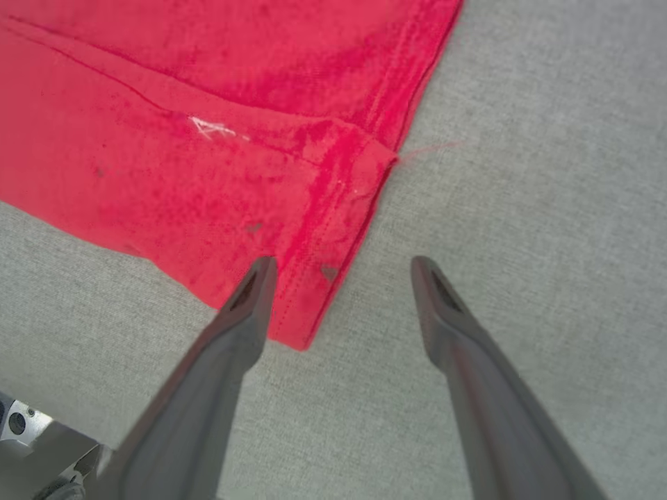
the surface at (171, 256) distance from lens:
0.157 metres
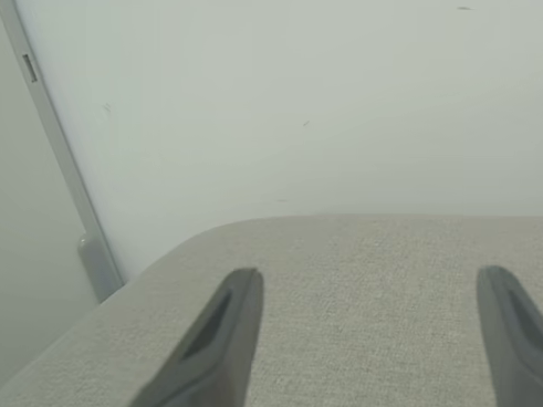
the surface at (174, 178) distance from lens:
0.877 metres
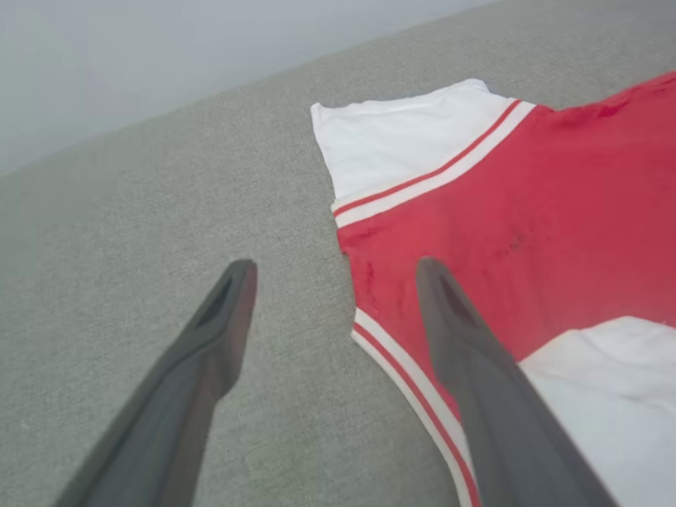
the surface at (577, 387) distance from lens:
0.180 metres
